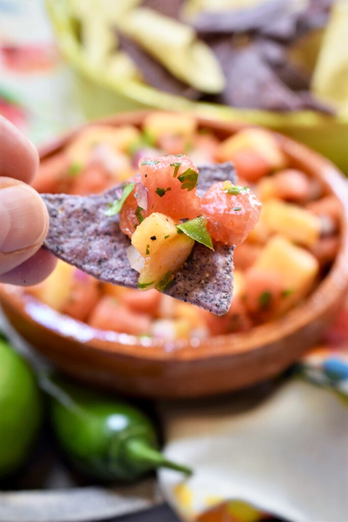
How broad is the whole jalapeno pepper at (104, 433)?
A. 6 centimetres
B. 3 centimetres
B.

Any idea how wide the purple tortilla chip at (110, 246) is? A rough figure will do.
5 centimetres

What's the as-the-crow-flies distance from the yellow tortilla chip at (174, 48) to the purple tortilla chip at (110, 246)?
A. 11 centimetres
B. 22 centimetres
B.

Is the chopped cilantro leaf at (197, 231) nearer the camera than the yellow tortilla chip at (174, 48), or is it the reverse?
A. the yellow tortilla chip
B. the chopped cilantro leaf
B.

